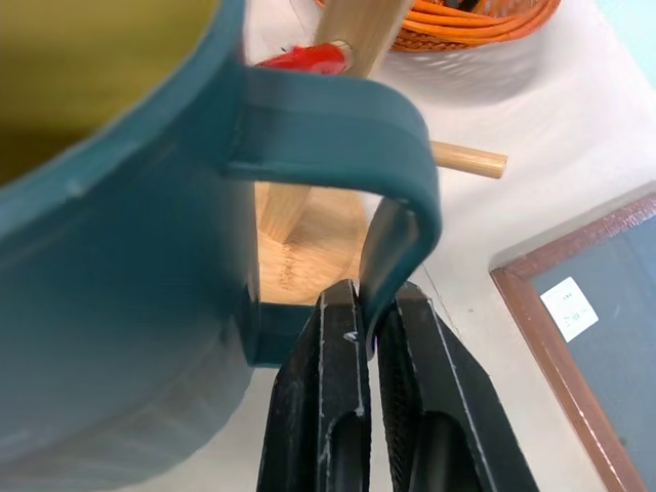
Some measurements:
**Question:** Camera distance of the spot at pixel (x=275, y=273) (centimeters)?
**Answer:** approx. 24.4 centimeters

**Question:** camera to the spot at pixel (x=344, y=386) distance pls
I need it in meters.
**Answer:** approx. 0.062 meters

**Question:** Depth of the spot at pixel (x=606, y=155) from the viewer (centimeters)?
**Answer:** approx. 36.3 centimeters

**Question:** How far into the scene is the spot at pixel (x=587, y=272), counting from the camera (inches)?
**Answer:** approx. 11.8 inches

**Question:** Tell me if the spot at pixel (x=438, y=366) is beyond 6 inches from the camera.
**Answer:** no

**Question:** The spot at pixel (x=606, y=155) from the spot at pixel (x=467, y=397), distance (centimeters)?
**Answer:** approx. 39.6 centimeters

